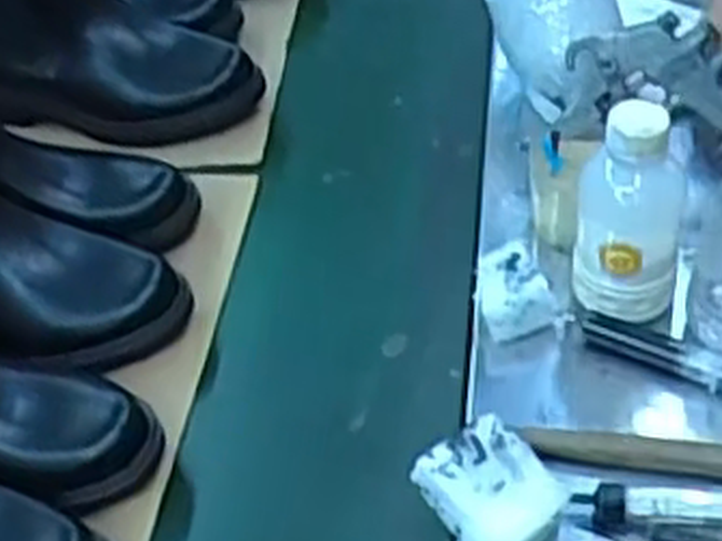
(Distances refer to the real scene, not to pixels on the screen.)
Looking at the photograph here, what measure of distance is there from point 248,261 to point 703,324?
316 mm

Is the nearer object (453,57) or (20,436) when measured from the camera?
(20,436)

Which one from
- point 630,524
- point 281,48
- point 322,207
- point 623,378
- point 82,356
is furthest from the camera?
point 281,48

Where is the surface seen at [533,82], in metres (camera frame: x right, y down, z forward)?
(0.116, -0.126, 0.802)

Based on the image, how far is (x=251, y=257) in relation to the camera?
2.707 ft

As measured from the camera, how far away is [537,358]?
0.695m

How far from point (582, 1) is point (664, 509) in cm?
34.2

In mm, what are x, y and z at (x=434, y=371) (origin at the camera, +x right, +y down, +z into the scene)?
(43, 60, 712)

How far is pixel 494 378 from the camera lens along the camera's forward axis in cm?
70.3

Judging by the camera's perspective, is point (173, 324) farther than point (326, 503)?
Yes

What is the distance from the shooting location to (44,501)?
64.4cm

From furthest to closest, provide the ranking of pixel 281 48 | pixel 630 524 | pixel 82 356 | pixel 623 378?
pixel 281 48 → pixel 82 356 → pixel 623 378 → pixel 630 524

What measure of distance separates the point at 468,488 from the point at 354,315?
8.25 inches

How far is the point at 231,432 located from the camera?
2.423ft

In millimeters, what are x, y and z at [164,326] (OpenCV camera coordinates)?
(-122, 35, 759)

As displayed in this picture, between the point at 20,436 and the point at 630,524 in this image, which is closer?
the point at 630,524

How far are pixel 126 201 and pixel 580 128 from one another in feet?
0.992

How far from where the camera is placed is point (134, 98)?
0.901 m

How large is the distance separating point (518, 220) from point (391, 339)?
0.387 feet

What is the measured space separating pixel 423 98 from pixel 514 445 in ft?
1.169

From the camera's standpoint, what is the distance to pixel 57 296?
75.4 cm

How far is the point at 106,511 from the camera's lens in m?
0.666

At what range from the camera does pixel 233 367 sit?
30.48 inches
